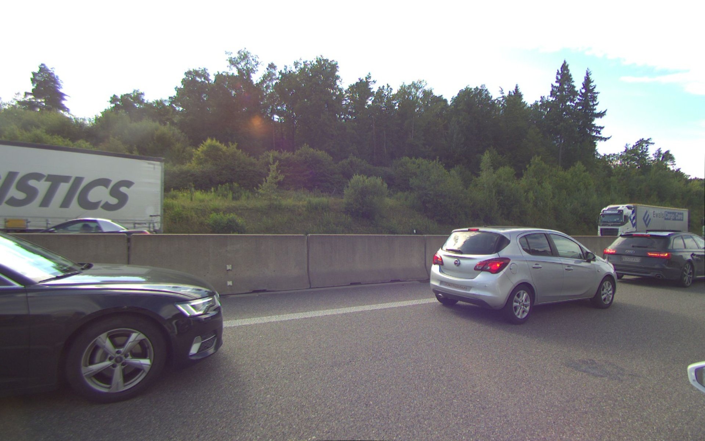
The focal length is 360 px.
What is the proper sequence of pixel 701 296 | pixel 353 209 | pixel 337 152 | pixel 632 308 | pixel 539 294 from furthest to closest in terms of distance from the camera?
pixel 337 152 > pixel 353 209 > pixel 701 296 > pixel 632 308 > pixel 539 294

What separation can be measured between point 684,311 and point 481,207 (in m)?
37.6

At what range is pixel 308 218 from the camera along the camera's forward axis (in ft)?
105

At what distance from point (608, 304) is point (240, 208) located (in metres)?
27.2

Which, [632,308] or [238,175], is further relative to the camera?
[238,175]

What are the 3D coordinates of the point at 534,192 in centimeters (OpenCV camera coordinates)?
(2476, -410, 5006)

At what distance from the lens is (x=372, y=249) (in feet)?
30.3

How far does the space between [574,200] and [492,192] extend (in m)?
16.5

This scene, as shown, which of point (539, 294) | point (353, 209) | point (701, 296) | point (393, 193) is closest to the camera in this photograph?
point (539, 294)

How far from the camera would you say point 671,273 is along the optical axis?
9466mm

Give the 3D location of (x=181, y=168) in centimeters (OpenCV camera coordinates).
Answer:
(-788, -236, 1641)

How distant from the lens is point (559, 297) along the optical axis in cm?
621

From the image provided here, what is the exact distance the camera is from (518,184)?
54.1 metres

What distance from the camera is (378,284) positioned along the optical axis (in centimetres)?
860

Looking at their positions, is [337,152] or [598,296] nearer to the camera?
[598,296]

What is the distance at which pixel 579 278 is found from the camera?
6.41 m

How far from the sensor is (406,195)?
4269cm

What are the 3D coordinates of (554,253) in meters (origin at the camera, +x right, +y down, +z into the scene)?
(3.38, 0.50, 6.12)

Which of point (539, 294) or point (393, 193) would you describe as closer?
point (539, 294)

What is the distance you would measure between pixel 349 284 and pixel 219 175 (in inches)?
1258

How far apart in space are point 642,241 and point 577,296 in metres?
4.72

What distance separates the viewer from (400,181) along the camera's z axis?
4667 cm

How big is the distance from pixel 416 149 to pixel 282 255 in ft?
207
